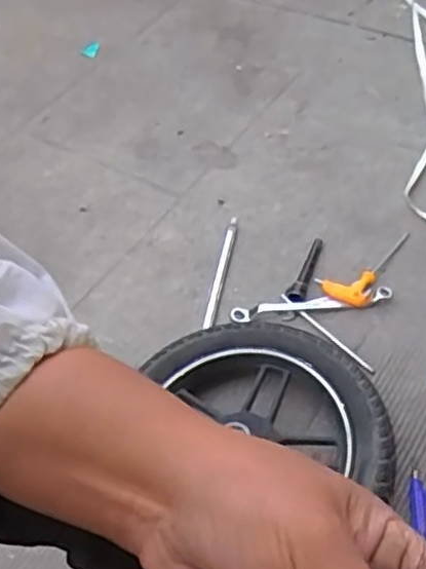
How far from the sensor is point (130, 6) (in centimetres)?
166.7

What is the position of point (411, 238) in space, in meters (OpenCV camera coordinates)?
(0.315, -0.073, 1.075)

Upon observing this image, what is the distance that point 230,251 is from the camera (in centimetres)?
110.6

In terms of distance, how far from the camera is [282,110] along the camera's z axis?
134.6cm

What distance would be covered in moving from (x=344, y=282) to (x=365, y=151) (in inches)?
12.85

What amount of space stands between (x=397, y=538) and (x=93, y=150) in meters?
1.155

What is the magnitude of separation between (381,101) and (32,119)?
70.0 centimetres

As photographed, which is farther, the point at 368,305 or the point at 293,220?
the point at 293,220

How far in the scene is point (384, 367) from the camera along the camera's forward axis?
0.946 m

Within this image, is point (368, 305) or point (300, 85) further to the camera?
point (300, 85)

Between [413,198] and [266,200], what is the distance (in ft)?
0.809

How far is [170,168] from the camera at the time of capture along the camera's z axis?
1256 millimetres

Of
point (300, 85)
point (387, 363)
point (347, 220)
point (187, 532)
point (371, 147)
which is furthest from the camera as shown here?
point (300, 85)

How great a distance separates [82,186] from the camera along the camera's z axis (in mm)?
1267

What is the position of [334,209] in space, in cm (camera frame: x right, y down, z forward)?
(20.3, -12.7, 114.2)

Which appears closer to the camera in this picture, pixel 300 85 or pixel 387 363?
pixel 387 363

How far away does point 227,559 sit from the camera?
0.231 meters

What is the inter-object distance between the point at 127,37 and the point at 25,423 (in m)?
1.438

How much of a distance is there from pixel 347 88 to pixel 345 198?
0.301 metres

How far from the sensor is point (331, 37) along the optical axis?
150.7 cm

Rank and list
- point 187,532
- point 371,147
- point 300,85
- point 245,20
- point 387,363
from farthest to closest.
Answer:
point 245,20 > point 300,85 > point 371,147 > point 387,363 > point 187,532

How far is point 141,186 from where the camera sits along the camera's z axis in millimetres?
1224

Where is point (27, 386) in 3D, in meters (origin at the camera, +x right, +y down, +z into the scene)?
(-0.075, 0.041, 0.283)
